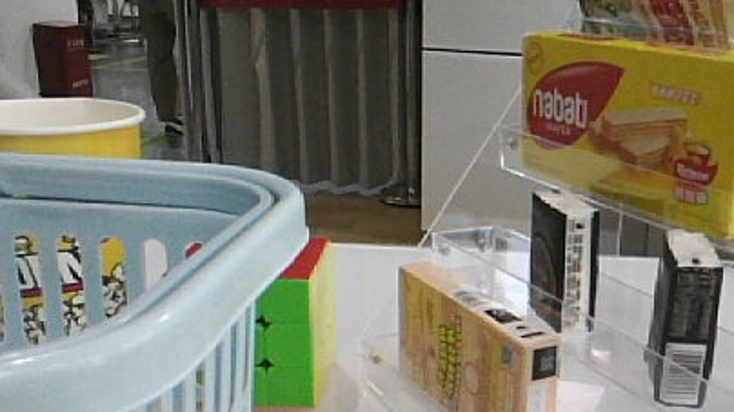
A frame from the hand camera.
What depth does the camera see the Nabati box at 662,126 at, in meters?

0.48 m

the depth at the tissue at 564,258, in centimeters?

50 cm

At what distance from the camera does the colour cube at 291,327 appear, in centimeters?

56 cm

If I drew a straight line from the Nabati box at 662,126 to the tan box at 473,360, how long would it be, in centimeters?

17 cm

